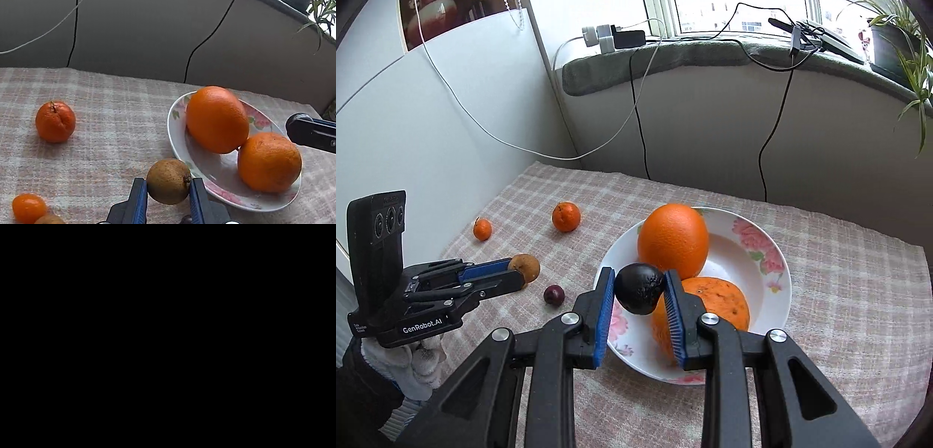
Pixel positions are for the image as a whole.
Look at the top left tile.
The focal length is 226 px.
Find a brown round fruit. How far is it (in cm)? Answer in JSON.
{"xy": [168, 173], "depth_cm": 11.9}
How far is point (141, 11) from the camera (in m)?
0.38
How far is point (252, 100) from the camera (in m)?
0.41
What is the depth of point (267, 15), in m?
0.44
